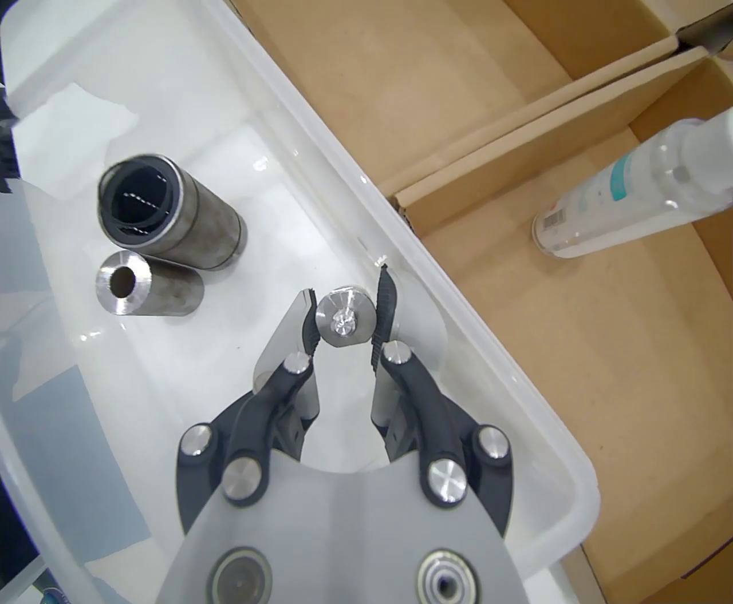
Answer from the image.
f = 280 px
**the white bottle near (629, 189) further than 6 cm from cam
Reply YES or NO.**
YES.

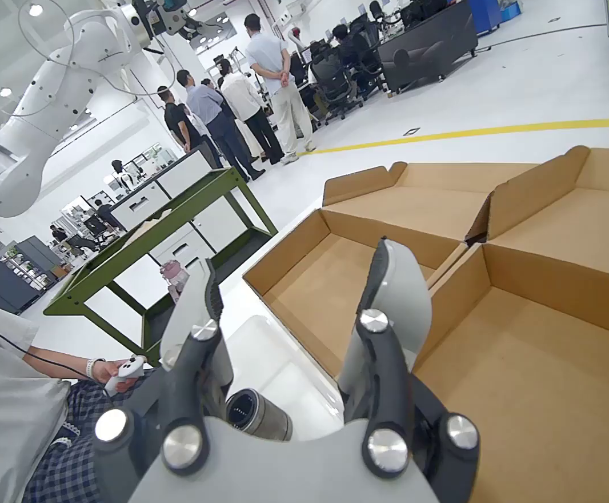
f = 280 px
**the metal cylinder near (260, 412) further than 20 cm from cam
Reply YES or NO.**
YES.

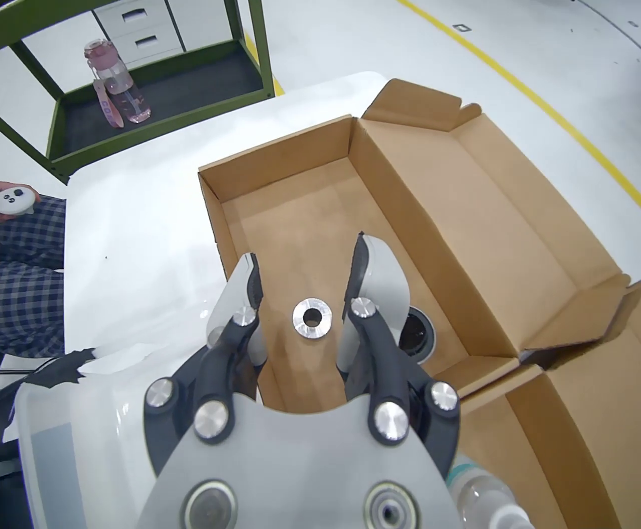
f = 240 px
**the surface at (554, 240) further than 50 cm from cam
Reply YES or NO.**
NO.

